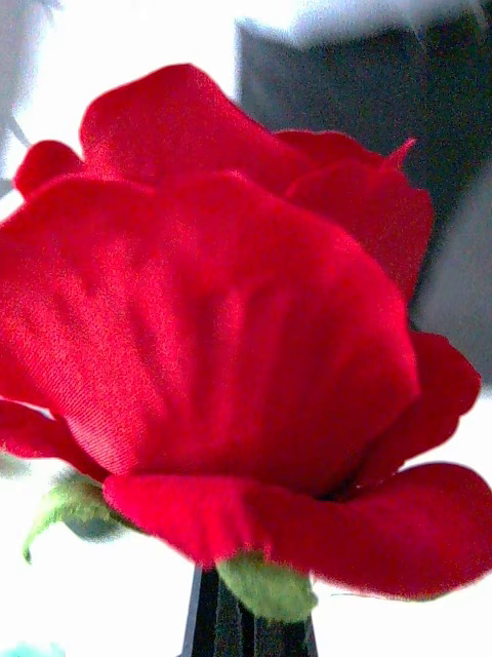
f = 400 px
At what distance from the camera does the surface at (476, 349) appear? 0.454 meters
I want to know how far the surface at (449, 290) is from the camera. 0.505 meters
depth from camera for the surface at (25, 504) 0.446 meters
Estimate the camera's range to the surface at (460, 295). 0.498 meters
